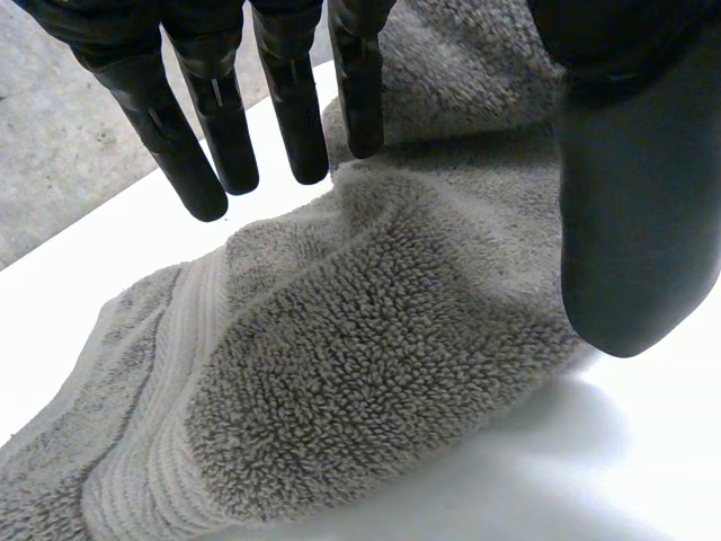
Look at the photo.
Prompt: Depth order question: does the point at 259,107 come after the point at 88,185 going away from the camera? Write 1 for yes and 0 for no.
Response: 1

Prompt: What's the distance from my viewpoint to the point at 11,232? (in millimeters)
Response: 571

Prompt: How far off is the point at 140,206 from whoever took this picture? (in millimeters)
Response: 571

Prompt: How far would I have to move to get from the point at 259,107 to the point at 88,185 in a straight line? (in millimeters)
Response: 299

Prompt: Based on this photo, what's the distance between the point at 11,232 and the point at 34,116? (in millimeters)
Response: 155

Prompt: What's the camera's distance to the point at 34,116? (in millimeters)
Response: 576

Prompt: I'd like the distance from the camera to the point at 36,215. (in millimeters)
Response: 588

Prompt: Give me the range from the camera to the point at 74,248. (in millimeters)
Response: 523

